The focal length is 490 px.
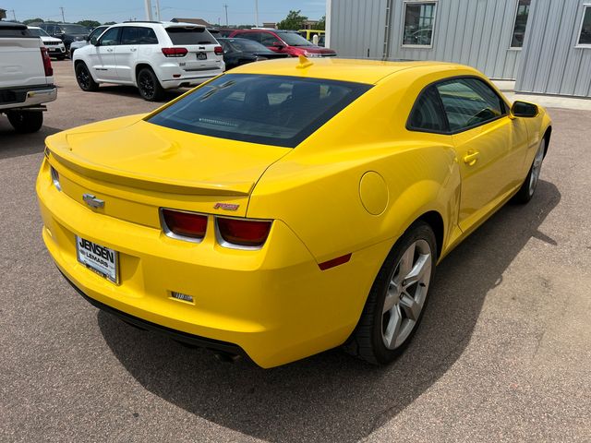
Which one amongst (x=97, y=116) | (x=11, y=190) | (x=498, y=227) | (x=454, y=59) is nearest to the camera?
(x=498, y=227)

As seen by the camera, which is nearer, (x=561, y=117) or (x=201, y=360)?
(x=201, y=360)

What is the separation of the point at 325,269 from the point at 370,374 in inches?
33.3

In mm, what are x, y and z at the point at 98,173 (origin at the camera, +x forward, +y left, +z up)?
(2133, 865, 213)

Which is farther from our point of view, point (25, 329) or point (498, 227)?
point (498, 227)

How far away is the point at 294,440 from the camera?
2.12 metres

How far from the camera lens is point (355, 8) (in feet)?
55.5

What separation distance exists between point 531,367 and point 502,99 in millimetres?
2302

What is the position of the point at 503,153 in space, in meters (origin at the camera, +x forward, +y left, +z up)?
(3.70, -1.58, 0.52)

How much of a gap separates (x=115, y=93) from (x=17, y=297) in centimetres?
1101

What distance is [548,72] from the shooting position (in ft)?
41.5

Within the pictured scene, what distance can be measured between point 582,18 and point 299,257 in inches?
518

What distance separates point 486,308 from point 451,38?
14.5 m

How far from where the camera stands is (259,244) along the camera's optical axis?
1.87 meters

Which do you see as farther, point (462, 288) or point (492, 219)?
point (492, 219)

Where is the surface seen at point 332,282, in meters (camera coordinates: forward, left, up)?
(2.03, -0.16, -0.26)

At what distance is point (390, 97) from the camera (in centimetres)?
266

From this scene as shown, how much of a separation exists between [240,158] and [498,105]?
263cm

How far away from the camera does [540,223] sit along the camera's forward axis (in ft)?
15.0

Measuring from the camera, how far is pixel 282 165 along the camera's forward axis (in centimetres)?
209

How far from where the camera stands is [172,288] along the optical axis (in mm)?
1988

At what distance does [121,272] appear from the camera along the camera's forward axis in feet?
6.97

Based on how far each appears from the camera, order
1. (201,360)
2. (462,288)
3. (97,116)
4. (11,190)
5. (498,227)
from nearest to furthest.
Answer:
(201,360), (462,288), (498,227), (11,190), (97,116)
